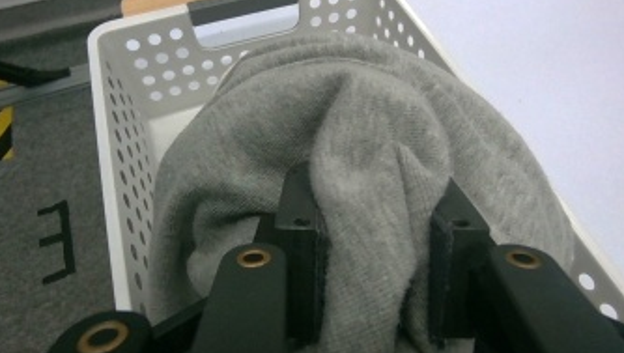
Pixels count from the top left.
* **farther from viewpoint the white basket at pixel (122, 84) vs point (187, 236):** The white basket at pixel (122, 84).
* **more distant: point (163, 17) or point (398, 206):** Point (163, 17).
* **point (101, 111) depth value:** 9.1 in.
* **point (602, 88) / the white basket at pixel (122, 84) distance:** 15.5 in.
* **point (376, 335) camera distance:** 3.1 in.
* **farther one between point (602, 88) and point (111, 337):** Point (602, 88).
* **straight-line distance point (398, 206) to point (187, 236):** 2.5 in.
